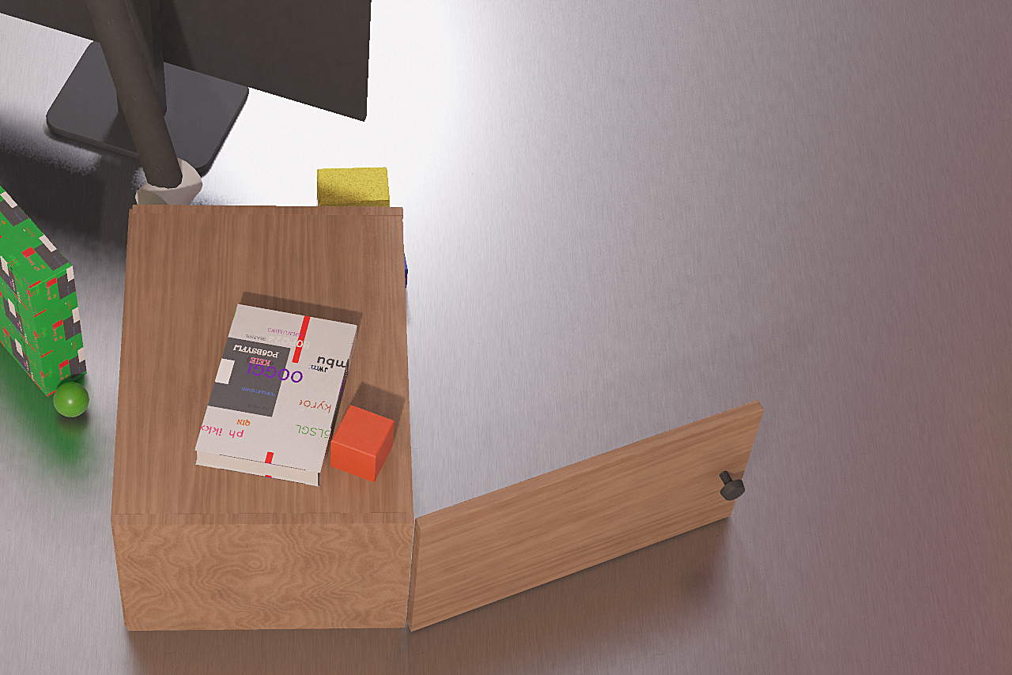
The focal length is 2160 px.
Q: What's nearer the camera in this picture, pixel column 411, row 273 or the book at column 277, row 395? Reply in plain English.
A: Pretty sure it's the book at column 277, row 395.
Q: Of the cube at column 362, row 443 and the monitor at column 211, row 65, which has the smaller depth? Reply in plain English.
A: The cube is nearer the lens.
Q: camera to the ball at column 71, row 399 distance pls
Report lengths in m. Reply in plain English.
A: Roughly 2.42 m from the viewpoint.
Q: From the camera, how far is pixel column 73, row 121 (m)? Reply in plain English.
A: It's roughly 2.69 m from the lens.
